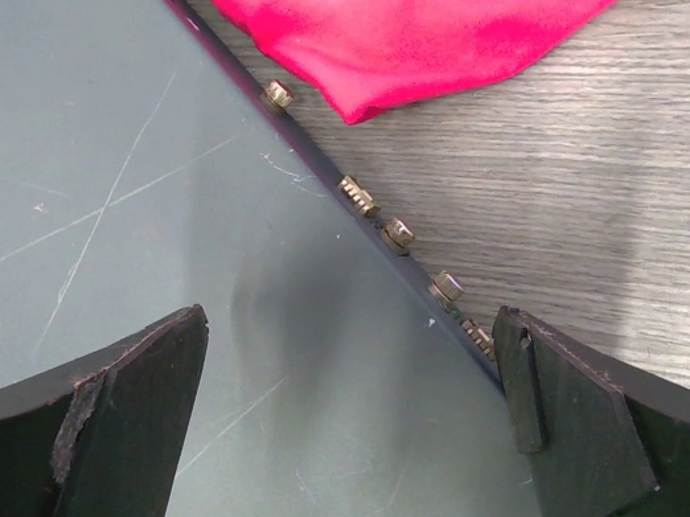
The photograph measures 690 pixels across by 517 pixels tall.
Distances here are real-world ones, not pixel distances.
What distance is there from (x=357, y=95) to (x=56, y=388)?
0.424ft

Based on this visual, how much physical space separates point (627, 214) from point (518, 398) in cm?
7.8

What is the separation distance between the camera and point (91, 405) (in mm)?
88

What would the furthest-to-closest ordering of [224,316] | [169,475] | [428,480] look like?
[224,316], [428,480], [169,475]

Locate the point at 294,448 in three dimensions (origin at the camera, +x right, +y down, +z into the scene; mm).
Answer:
(-16, 60, 162)

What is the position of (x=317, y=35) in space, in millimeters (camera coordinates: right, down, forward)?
(-10, -80, 185)

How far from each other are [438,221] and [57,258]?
14.3cm

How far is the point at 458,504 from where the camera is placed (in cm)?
14.4

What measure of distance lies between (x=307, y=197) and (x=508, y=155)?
7.3cm

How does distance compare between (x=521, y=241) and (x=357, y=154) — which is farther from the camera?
(x=357, y=154)

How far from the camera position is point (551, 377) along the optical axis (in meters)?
0.106

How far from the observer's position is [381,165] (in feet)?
0.638

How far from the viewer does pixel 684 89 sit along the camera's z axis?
158 millimetres

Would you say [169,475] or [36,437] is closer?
[36,437]

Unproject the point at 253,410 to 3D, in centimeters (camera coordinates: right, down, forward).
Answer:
(-3.0, 4.9, 16.7)

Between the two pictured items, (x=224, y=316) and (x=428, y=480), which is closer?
(x=428, y=480)

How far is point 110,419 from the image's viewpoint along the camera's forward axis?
9.5 cm

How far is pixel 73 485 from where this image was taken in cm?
8.3

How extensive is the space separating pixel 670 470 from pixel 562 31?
0.143m

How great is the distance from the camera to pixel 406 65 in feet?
0.579

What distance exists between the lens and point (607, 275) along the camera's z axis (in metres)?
0.167

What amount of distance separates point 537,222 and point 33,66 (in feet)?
0.645

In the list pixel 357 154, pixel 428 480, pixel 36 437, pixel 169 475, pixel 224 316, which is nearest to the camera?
pixel 36 437
